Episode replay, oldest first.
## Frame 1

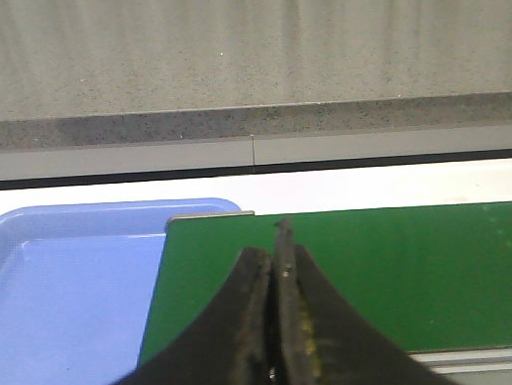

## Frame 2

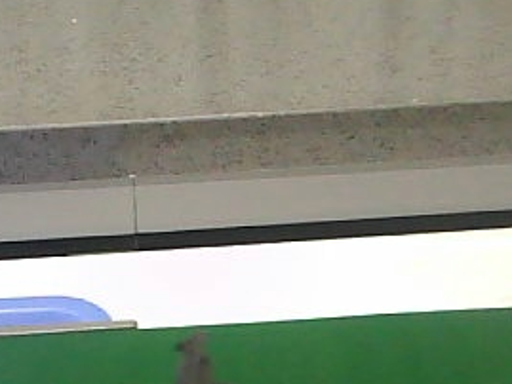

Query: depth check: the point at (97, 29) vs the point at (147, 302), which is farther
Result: point at (97, 29)
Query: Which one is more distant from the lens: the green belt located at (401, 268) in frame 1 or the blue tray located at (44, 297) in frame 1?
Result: blue tray
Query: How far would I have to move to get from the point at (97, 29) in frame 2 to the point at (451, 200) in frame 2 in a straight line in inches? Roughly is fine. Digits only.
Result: 12
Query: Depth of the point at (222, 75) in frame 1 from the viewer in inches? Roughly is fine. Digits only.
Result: 26
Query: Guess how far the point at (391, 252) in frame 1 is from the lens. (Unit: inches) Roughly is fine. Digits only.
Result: 15
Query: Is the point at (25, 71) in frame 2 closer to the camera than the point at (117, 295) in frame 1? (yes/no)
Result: No.
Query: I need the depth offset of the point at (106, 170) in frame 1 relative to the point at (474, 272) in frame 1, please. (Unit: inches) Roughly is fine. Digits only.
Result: 10
